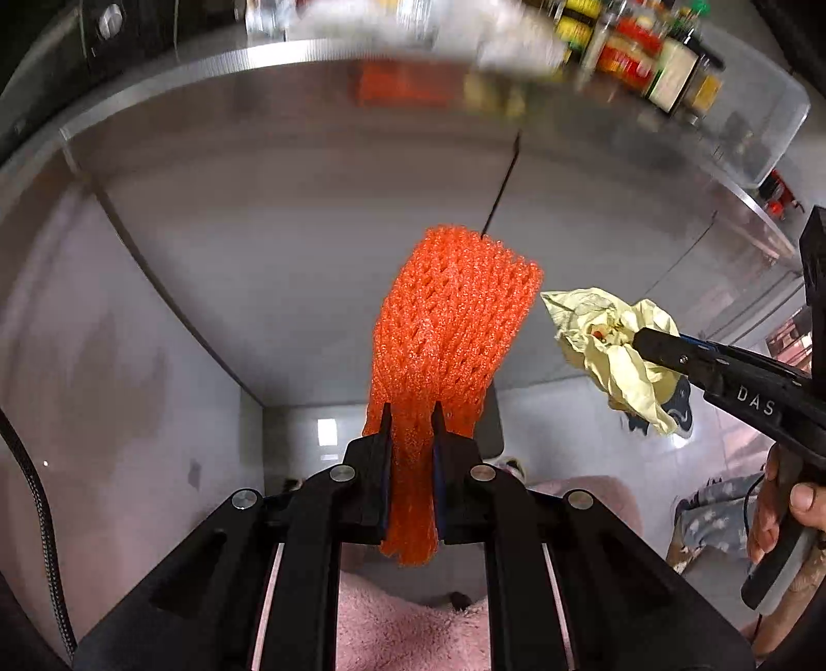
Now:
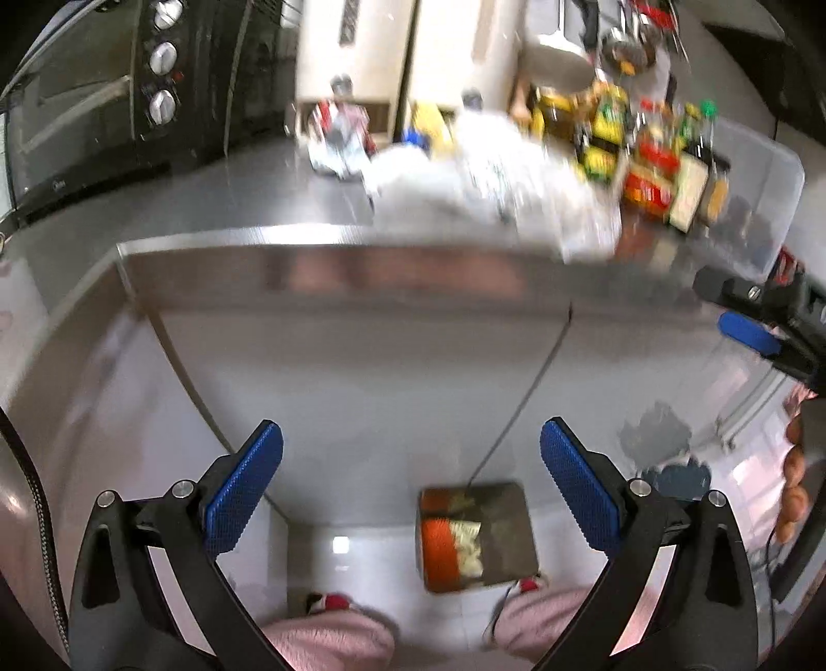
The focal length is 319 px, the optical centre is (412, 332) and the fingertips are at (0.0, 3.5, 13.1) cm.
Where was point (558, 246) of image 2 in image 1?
[479, 56]
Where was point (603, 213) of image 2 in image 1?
[539, 37]
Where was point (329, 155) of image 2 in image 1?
[262, 17]
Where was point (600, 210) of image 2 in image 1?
[532, 34]
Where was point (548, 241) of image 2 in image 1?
[467, 52]
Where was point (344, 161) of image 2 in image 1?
[275, 20]
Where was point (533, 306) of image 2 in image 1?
[474, 129]
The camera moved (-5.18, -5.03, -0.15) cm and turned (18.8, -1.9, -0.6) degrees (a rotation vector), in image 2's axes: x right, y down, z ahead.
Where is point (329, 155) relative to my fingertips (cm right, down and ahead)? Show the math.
Same point in image 1: (262, 17)
Lens distortion: too large to triangulate
Depth ≈ 24.6 cm
Right of the camera ≈ -7.4 cm
Down from the camera ≈ -15.9 cm
From the fingertips = (right, down, depth) − fingertips = (-7.4, -15.9, 24.6) − (0.0, 3.5, 13.1) = (-7.4, -19.4, 11.5) cm
If I closed now, would that point be between the fingertips? no
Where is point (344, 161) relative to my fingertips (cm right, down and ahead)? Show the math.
Same point in image 1: (275, 20)
Lens distortion: too large to triangulate
Depth ≈ 24.2 cm
Right of the camera ≈ -5.9 cm
Down from the camera ≈ -14.7 cm
From the fingertips = (right, down, depth) − fingertips = (-5.9, -14.7, 24.2) − (0.0, 3.5, 13.1) = (-5.9, -18.2, 11.1) cm
If I closed now, would that point be between the fingertips? no
